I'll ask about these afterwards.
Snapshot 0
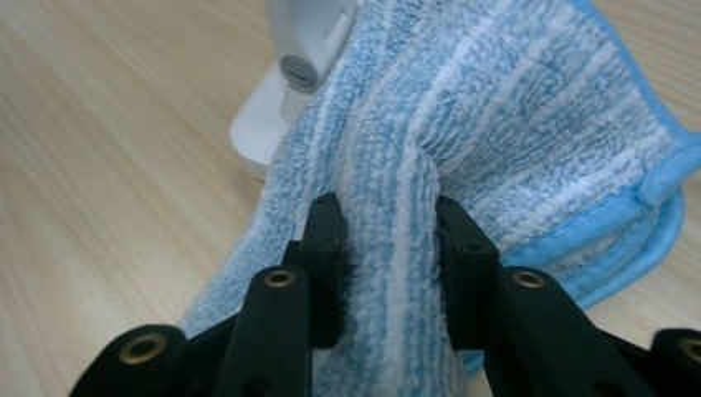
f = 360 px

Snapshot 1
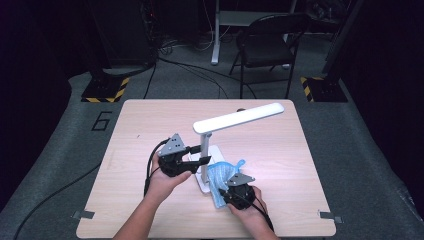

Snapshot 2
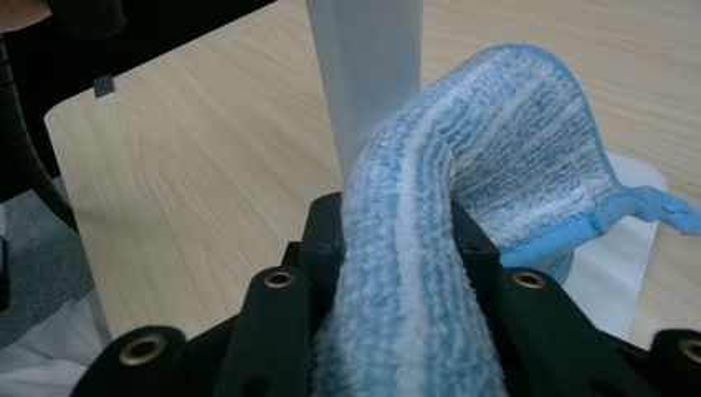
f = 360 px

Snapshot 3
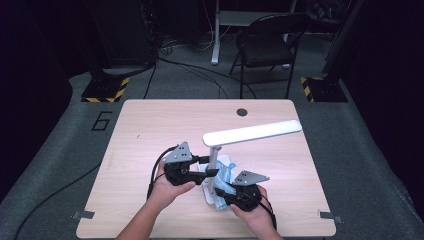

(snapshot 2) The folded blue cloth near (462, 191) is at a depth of 4.7 in.
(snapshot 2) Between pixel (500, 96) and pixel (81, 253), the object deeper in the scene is pixel (81, 253).
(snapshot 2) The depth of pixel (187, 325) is 7.7 in.
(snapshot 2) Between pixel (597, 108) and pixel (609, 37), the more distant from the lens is pixel (609, 37).
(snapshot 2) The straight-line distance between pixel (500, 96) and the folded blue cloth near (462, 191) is 1.3 in.
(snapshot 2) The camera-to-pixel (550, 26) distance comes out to 13.0 in.
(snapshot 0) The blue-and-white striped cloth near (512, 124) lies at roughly 4.2 in from the camera.
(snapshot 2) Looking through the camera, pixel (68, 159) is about 12.6 in away.
